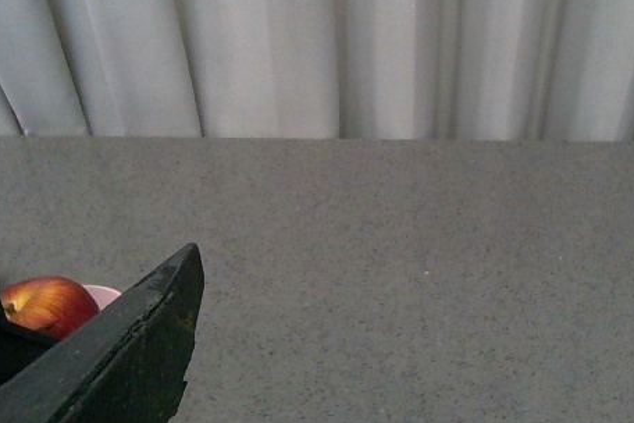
| the apple at x=53, y=306 lateral side relative to the gripper | left |
| fingertip plane to the apple at x=53, y=306 | 16.7 centimetres |
| the apple at x=53, y=306 vertical alignment error from the gripper axis, hand camera | 19.7 centimetres down |
